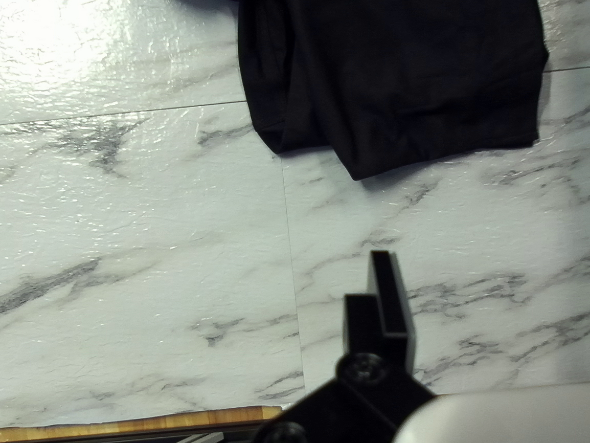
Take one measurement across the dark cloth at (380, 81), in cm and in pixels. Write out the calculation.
Actual span ≈ 24.7 cm
Endpoints: (243, 81), (540, 81)
Apparent span = 540 - 243 = 297 px
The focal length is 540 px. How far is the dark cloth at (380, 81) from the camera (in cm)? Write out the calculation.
Distance from the camera = focal length · actual span / apparent span = 540 · 24.7 / 297 = 44.9 cm
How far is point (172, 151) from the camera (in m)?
0.461
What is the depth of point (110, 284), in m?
0.478
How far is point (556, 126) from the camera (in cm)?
46.0
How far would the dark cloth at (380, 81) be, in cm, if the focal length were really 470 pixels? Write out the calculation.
Distance from the camera = focal length · actual span / apparent span = 470 · 24.7 / 297 = 39.1 cm
